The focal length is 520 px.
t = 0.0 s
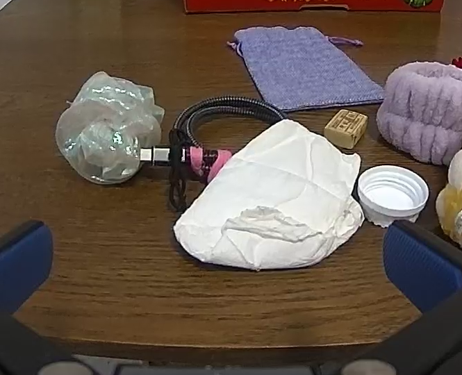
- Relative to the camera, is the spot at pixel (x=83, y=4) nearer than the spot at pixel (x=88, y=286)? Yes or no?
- No.
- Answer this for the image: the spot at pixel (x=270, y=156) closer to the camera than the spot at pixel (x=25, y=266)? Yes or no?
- No.
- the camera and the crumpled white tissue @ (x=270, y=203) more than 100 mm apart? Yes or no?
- Yes.
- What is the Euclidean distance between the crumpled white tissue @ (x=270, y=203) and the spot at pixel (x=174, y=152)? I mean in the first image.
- 64 mm.
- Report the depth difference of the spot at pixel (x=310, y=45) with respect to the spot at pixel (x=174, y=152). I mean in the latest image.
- 171 mm.
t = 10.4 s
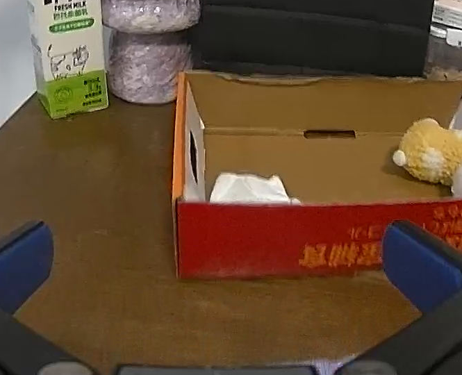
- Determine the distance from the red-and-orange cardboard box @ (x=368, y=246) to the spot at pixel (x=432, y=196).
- 143 mm.
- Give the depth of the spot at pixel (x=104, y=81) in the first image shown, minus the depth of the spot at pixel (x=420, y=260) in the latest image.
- 166 mm.
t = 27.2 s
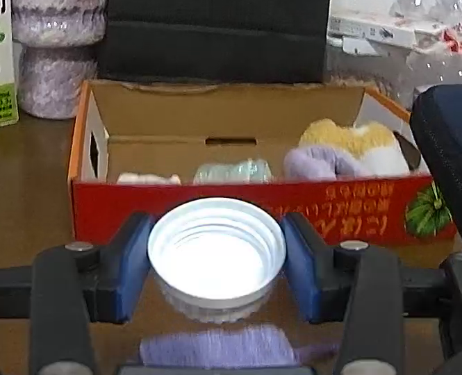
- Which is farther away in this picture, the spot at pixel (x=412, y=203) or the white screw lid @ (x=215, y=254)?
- The spot at pixel (x=412, y=203).
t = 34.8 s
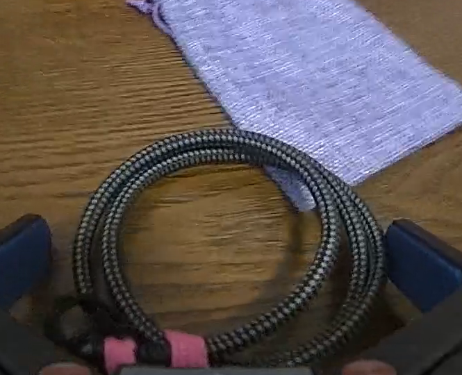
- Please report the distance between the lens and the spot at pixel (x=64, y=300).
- 141 mm.
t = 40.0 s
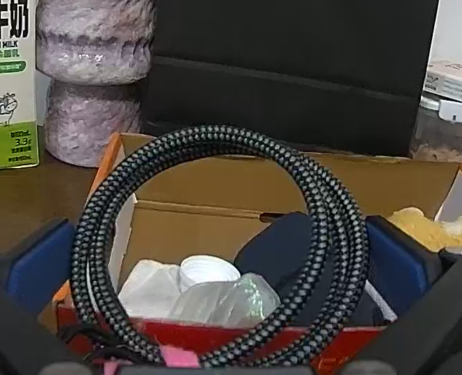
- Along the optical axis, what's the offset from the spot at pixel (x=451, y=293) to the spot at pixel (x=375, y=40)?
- 347 mm.
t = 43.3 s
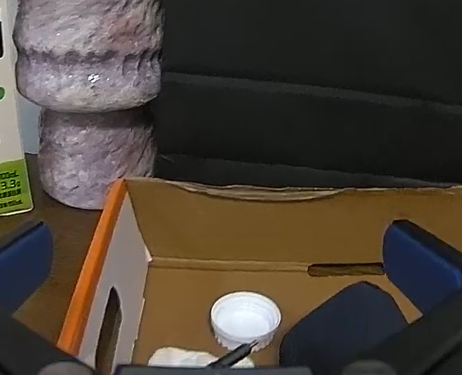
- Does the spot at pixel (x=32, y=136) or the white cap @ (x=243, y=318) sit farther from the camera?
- The spot at pixel (x=32, y=136).
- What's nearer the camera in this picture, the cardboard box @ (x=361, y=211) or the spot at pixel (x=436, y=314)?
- The spot at pixel (x=436, y=314).
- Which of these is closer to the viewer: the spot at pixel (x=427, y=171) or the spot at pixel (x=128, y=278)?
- The spot at pixel (x=128, y=278).
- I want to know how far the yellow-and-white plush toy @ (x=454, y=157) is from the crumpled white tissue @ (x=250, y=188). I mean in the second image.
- 192 mm.
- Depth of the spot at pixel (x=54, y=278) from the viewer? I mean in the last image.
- 345 mm.
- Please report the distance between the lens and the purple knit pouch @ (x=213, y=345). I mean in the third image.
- 298 mm.
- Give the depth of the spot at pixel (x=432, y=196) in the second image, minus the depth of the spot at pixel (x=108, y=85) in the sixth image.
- 100 mm.
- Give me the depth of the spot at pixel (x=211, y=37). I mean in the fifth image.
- 452 mm.
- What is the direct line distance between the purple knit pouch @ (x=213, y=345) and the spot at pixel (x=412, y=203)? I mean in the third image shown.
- 201 mm.
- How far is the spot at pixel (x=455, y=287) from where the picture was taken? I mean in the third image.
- 93 mm.
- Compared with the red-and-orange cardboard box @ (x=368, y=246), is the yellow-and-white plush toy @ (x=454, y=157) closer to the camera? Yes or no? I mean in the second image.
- No.
